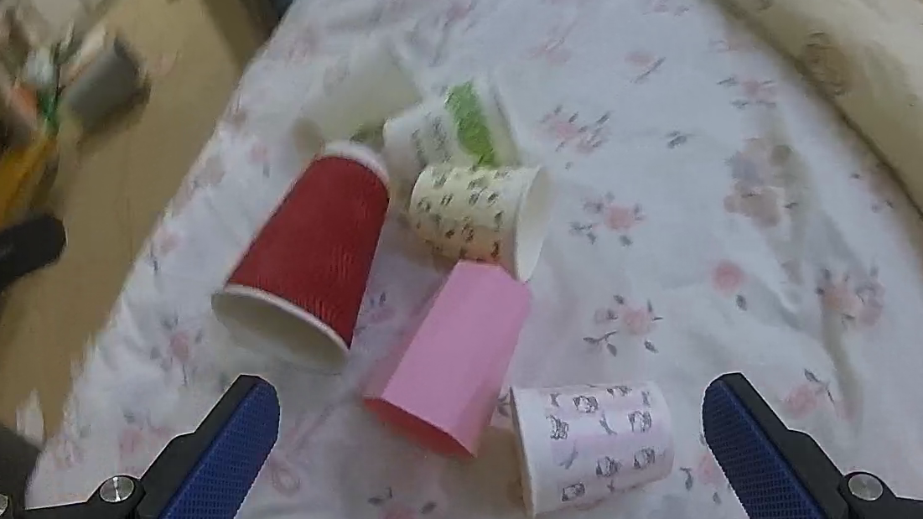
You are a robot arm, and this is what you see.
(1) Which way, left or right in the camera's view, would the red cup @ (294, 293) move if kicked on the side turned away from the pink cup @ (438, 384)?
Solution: right
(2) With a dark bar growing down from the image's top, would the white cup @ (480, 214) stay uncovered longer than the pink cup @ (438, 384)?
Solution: no
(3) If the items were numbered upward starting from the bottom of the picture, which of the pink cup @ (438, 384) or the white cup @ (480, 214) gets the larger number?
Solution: the white cup
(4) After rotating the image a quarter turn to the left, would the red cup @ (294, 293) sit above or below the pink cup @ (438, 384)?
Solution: below
